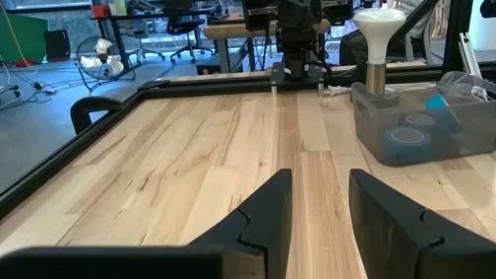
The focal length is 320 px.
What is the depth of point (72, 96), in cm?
371.6
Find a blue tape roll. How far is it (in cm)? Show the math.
Position in the image: (407, 151)
Edge pixels: (384, 145), (430, 145)
Size in pixels = 430 - 384 = 46 px
Real size ≈ 6.2 cm
Depth = focal length · real size / size in pixels = 320 · 6.2 / 46 = 43.1 cm
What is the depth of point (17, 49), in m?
3.870
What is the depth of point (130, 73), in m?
4.058
